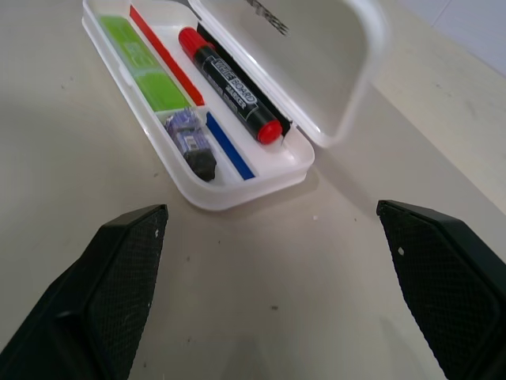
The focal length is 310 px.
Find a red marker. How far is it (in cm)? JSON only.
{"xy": [258, 120], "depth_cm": 20.0}
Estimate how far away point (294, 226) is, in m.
0.18
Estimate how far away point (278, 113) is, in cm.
20.9
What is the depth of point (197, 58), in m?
0.23
